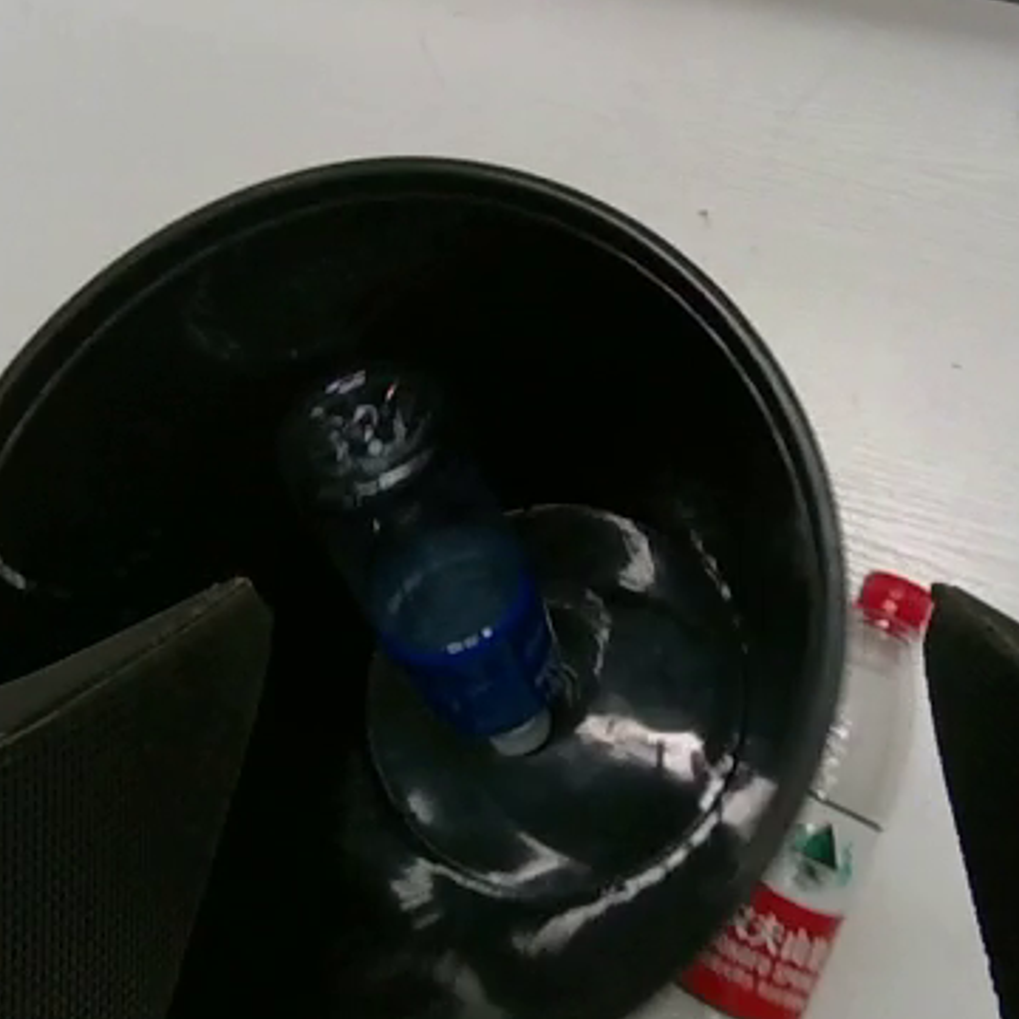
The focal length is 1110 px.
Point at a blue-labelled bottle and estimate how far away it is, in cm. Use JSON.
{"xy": [406, 516], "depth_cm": 37.6}
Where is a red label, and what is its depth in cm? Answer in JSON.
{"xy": [760, 969], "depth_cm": 42.7}
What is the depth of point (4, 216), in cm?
63.3
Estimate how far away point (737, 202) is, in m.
0.583
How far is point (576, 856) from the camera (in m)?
0.485
